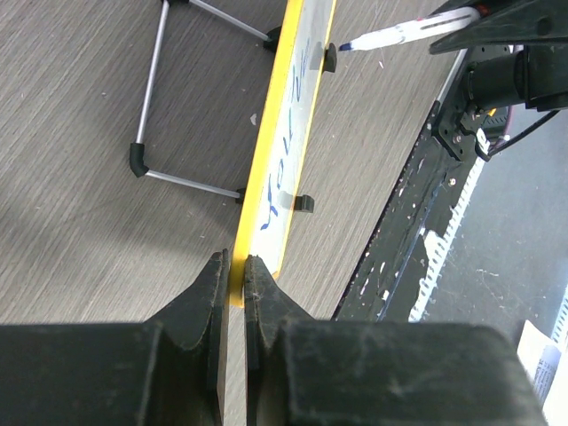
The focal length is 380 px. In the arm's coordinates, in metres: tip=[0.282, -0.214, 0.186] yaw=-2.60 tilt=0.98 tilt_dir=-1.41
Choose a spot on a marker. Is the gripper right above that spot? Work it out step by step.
Marker: at (451, 21)
Spot straight below the gripper: (132, 239)
Gap right in the picture: about 0.122 m
Gap up in the picture: about 0.118 m
Picture right, in the arm's axes = (cos(yaw), sin(yaw)) = (cos(-2.60), sin(-2.60)) = (-0.857, -0.516)
Picture up, in the arm's axes = (-sin(yaw), cos(yaw)) = (0.516, -0.857)
Move = gap right * picture right + gap up * picture up = 0.122 * (-0.857, -0.516) + 0.118 * (0.516, -0.857) = (-0.044, -0.164) m
Target = tip + move = (0.282, -0.214) + (-0.044, -0.164) = (0.238, -0.378) m
Distance to move = sqrt((-0.044)^2 + (-0.164)^2) = 0.170 m
Lined up (within 0.02 m)? 0.170 >= 0.02, so no
